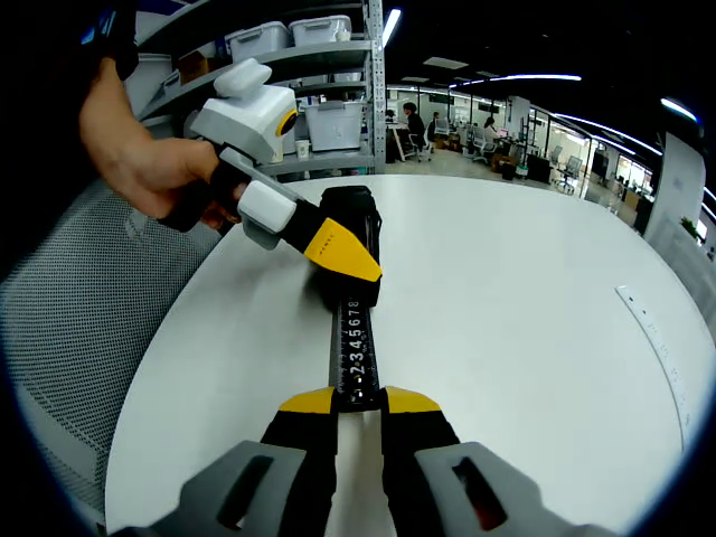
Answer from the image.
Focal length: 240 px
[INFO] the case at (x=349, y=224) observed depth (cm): 17
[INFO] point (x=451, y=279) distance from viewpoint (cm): 22
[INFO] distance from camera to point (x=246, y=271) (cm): 24
